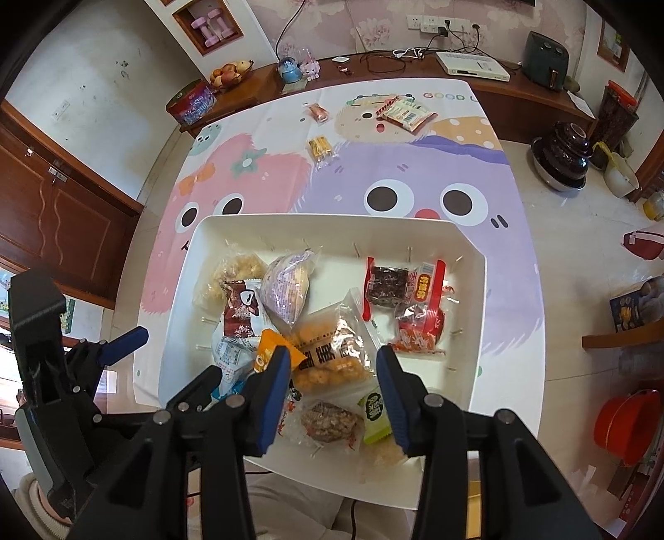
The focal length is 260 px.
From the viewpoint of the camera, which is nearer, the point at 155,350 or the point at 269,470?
the point at 269,470

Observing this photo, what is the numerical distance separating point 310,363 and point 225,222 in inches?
7.31

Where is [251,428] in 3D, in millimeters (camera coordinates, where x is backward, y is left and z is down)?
(-70, 26, 46)

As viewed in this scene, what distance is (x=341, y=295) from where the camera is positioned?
0.289m

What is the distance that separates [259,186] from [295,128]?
0.142 metres

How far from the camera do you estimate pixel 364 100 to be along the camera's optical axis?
15.12 inches

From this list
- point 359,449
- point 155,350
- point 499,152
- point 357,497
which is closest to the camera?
point 357,497

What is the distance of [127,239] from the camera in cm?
159.0

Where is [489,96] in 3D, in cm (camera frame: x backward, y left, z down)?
(-74.2, -71.2, -86.1)

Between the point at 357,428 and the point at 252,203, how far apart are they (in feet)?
1.141

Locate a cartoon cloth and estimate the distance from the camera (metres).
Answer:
(415,175), 0.311 metres

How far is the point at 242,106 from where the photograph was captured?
2.894 feet

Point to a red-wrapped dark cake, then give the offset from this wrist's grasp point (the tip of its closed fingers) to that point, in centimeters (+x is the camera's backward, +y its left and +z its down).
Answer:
(399, 283), offset (-12.2, -6.6, -3.9)

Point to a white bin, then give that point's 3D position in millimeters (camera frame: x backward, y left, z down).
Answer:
[469,299], at (-206, -123, 12)

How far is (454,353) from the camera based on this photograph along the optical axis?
0.227 m

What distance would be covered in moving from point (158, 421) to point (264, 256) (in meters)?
0.280

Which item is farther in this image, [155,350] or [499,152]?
[155,350]

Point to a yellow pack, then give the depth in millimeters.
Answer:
(320, 148), 351 millimeters

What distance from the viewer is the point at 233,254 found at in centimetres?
33.3

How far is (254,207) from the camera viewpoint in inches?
14.57

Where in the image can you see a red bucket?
[627,428]

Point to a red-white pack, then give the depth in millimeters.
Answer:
[407,112], 332 millimeters

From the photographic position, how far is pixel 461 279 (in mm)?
239
